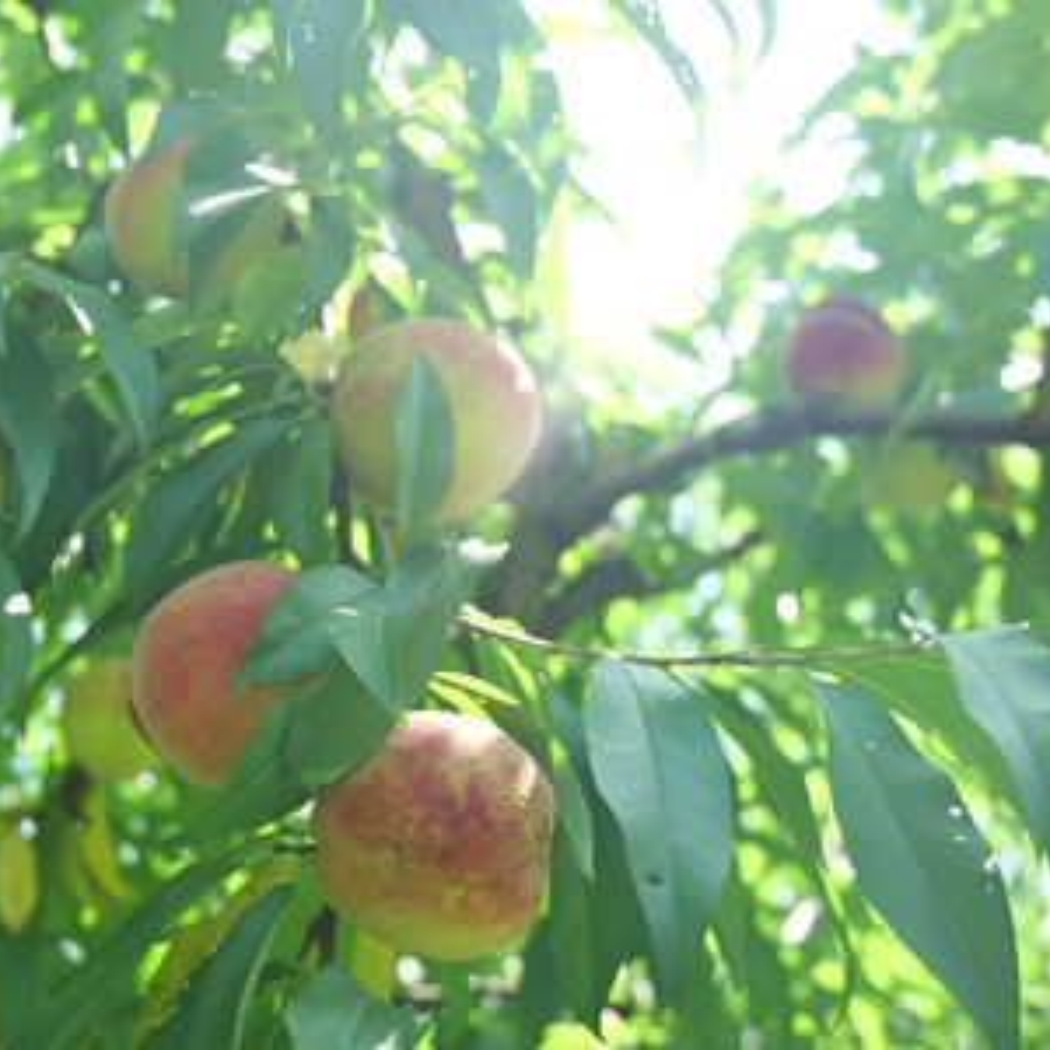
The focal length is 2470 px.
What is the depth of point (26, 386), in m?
0.835
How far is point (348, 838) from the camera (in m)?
0.783
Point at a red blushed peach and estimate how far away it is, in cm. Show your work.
Pixel: (439, 838)
Opposite edges: (369, 932), (512, 740)
Span in the image = sqrt((512 - 369)**2 + (932 - 740)**2) = 239 px
Physical span ~ 7.6 cm
Depth = focal length * physical span / span in the image = 2470 * 7.6 / 239 = 78.5 cm
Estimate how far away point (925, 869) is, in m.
0.712
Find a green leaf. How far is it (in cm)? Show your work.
Pixel: (663, 806)
Opposite edges: (638, 670), (684, 999)
Span in the image = sqrt((684 - 638)**2 + (999 - 670)**2) = 332 px
Physical span ~ 9.6 cm
Depth = focal length * physical span / span in the image = 2470 * 9.6 / 332 = 71.4 cm
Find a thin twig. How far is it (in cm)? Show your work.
Pixel: (694, 659)
Opposite edges: (463, 621), (925, 649)
Span in the image = sqrt((925 - 463)**2 + (649 - 621)**2) = 463 px
Physical span ~ 15.0 cm
Depth = focal length * physical span / span in the image = 2470 * 15.0 / 463 = 80.0 cm
